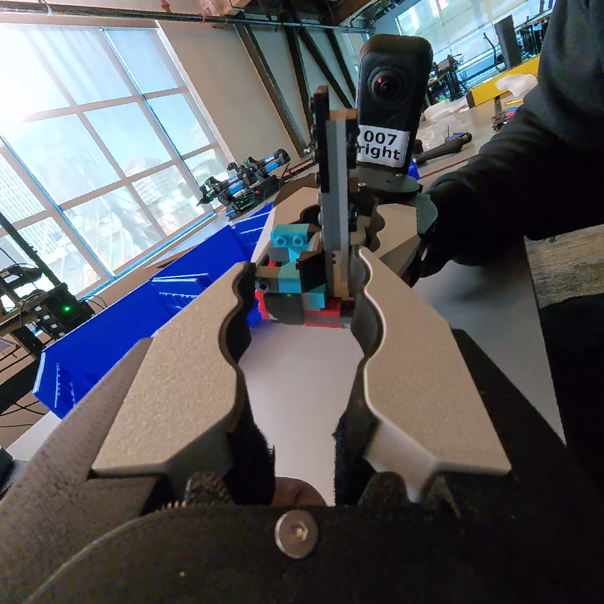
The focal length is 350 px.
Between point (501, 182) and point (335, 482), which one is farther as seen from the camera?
point (501, 182)

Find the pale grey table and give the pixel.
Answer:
(482, 307)

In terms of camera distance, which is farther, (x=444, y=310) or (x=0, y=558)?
(x=444, y=310)

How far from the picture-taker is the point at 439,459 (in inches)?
2.53

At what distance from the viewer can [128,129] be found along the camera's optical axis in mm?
3410

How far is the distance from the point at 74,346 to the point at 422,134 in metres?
1.170

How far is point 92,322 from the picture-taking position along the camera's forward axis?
0.618 metres

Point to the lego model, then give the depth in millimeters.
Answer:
[306,275], 142 millimeters

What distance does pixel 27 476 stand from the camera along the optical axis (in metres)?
0.061

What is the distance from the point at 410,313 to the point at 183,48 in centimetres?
516.2

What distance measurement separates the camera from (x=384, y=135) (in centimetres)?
25.0

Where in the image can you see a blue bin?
(131, 334)

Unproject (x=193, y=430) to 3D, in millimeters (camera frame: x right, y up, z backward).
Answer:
(-21, -25, -69)

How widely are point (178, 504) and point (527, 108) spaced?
1.388 ft

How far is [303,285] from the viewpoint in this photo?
0.143 meters

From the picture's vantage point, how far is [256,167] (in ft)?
8.968

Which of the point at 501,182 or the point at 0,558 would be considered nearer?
the point at 0,558

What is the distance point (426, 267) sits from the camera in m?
0.340

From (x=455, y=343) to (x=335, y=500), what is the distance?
172 mm

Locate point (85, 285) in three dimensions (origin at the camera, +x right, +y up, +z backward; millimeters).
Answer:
(-1729, 129, -2798)
